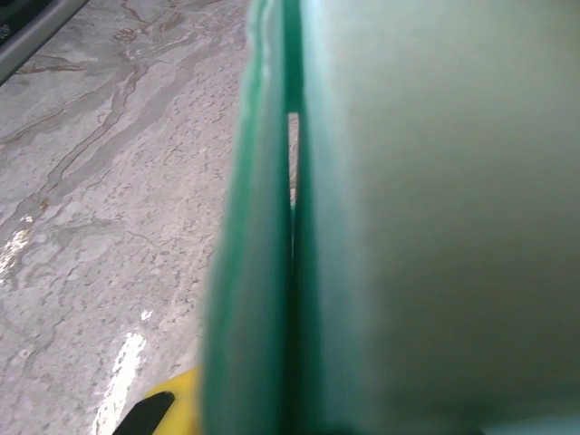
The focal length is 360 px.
Prompt: Report the depth value at the spot at pixel (125, 295). Report lengths in inches. Number only.
Response: 4.8

Prompt: checking depth order, the spot at pixel (132, 106) or the spot at pixel (161, 371) nearer the camera?
Response: spot at pixel (161, 371)

Prompt: Verify: the spot at pixel (10, 238) has smaller depth from the camera than the spot at pixel (101, 393).
Response: no

Prompt: Check whether the distance from the camera to the spot at pixel (104, 252) is below 10 inches.
Response: yes

Prompt: What's the distance from my viewpoint to the spot at pixel (213, 249) (inches)? Number only.
Response: 5.3

Prompt: So how far is the spot at pixel (125, 295) from the spot at pixel (104, 252) (inches)? Number only.
Response: 0.9

Prompt: Between the spot at pixel (10, 238) and the spot at pixel (161, 371), what's the distance (inches)? Number only.
Response: 3.5

Prompt: Measure the spot at pixel (213, 249) to the spot at pixel (132, 106), straight line. Report lengths in inches. Number only.
Response: 4.4

